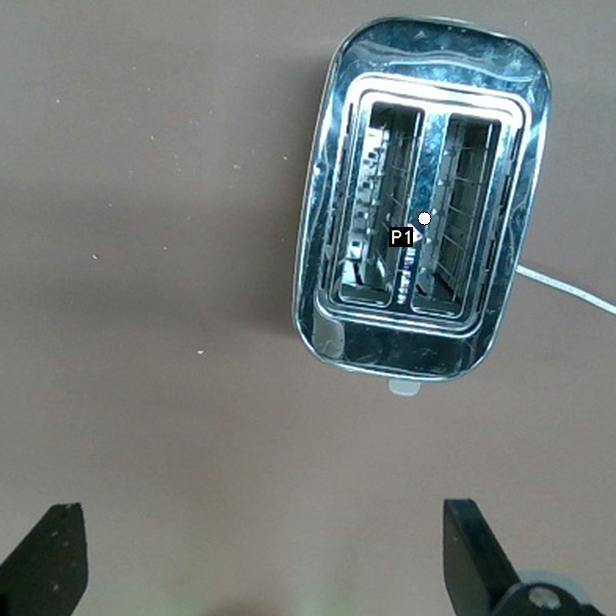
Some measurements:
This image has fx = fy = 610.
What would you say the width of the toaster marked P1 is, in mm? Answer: 156
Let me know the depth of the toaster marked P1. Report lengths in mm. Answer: 420
